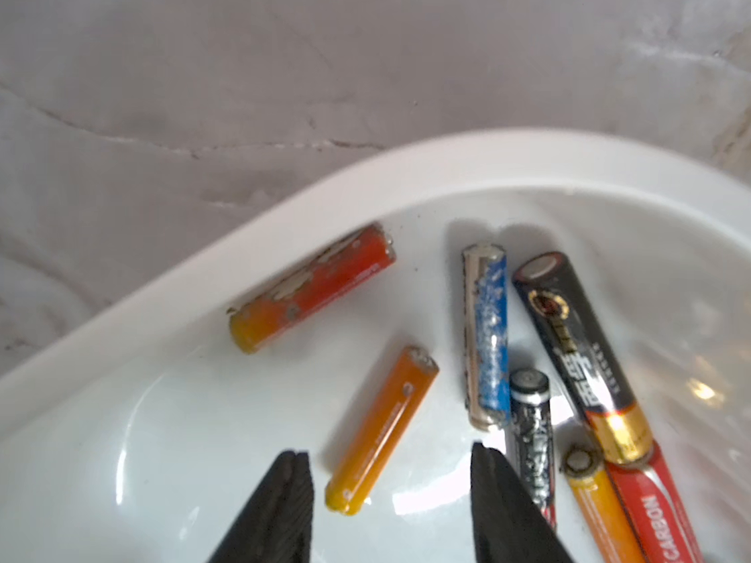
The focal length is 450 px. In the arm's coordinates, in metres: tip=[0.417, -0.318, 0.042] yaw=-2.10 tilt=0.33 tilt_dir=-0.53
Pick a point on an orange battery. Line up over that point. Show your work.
Orange battery: at (412, 374)
Spot straight below the gripper: (393, 409)
Gap right in the image: about 0.005 m
Gap up in the image: about 0.010 m
Image right, in the arm's axes = (cos(yaw), sin(yaw)) = (cos(-2.10), sin(-2.10)) = (-0.505, -0.863)
Image up, in the arm's axes = (-sin(yaw), cos(yaw)) = (0.863, -0.505)
Move = gap right * image right + gap up * image up = 0.005 * (-0.505, -0.863) + 0.010 * (0.863, -0.505) = (0.006, -0.009) m
Target = tip + move = (0.417, -0.318) + (0.006, -0.009) = (0.423, -0.327) m
Length of the move = sqrt(0.006^2 + (-0.009)^2) = 0.011 m
Lined up already (within 0.02 m)? 0.011 < 0.02, so yes
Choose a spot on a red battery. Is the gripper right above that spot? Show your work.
Red battery: at (644, 483)
Spot straight below the gripper: (393, 409)
Gap right in the image: about 0.062 m
Gap up in the image: about -0.013 m
Image right, in the arm's axes = (cos(yaw), sin(yaw)) = (cos(-2.10), sin(-2.10)) = (-0.505, -0.863)
Image up, in the arm's axes = (-sin(yaw), cos(yaw)) = (0.863, -0.505)
Move = gap right * image right + gap up * image up = 0.062 * (-0.505, -0.863) + (-0.013) * (0.863, -0.505) = (-0.043, -0.047) m
Target = tip + move = (0.417, -0.318) + (-0.043, -0.047) = (0.374, -0.365) m
Length of the move = sqrt((-0.043)^2 + (-0.047)^2) = 0.064 m
Lined up (within 0.02 m)? 0.064 >= 0.02, so no
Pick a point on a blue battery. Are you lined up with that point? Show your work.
Blue battery: at (483, 257)
Spot straight below the gripper: (393, 409)
Gap right in the image: about 0.022 m
Gap up in the image: about 0.040 m
Image right, in the arm's axes = (cos(yaw), sin(yaw)) = (cos(-2.10), sin(-2.10)) = (-0.505, -0.863)
Image up, in the arm's axes = (-sin(yaw), cos(yaw)) = (0.863, -0.505)
Move = gap right * image right + gap up * image up = 0.022 * (-0.505, -0.863) + 0.040 * (0.863, -0.505) = (0.023, -0.039) m
Target = tip + move = (0.417, -0.318) + (0.023, -0.039) = (0.440, -0.357) m
Length of the move = sqrt(0.023^2 + (-0.039)^2) = 0.045 m
Lined up (within 0.02 m)? 0.045 >= 0.02, so no
